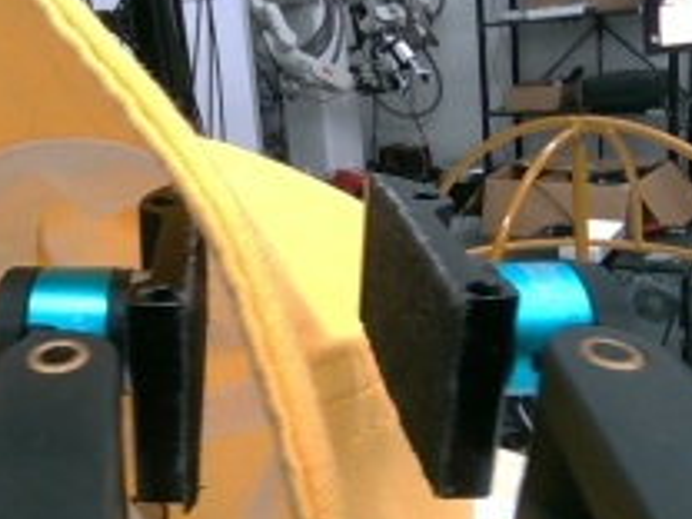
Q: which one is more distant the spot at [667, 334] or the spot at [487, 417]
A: The spot at [667, 334]
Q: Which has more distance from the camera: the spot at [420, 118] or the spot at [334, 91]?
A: The spot at [420, 118]
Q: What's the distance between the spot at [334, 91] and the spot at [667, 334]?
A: Approximately 1.58 m
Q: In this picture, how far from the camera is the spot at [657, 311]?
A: Approximately 1.68 m
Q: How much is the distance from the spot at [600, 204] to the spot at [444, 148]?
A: Approximately 1.10 m
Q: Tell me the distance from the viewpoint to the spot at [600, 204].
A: Approximately 2.48 m
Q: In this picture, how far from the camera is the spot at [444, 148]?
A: Approximately 3.46 m
